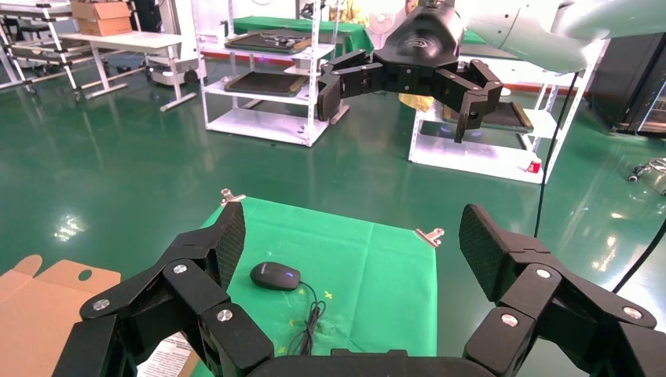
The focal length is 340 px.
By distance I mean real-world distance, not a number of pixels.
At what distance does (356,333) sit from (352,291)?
3.83 inches

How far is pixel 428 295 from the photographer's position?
2.373ft

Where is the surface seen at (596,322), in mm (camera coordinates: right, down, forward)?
(73, 36, 93)

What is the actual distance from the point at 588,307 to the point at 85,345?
13.1 centimetres

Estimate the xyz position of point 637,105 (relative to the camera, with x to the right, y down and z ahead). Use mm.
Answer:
(2667, -765, 2977)

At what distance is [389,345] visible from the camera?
2.053 feet

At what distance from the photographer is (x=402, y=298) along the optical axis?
0.713 m

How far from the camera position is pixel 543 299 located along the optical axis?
94 millimetres

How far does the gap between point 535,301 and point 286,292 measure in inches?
26.01

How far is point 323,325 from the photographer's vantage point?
650mm

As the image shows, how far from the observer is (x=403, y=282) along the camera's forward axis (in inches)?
29.55

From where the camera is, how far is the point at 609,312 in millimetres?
91

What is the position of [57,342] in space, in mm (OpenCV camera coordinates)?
(-472, 257, 579)

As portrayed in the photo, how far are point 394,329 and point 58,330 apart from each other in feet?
1.985

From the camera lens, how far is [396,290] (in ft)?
2.387

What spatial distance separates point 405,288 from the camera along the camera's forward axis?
735 mm

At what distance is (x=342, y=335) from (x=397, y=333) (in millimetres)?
105
